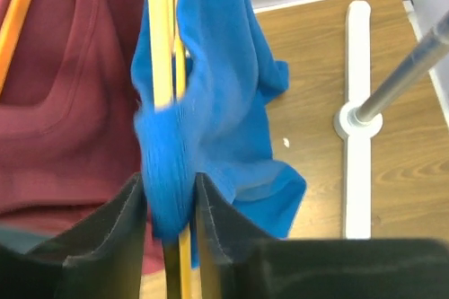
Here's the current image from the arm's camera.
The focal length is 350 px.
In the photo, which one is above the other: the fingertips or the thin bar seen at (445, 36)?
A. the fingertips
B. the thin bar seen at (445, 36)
B

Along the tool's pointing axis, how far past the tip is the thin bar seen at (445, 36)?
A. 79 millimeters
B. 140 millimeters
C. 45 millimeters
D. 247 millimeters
B

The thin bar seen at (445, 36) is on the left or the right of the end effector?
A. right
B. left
A

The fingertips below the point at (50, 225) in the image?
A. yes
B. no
B

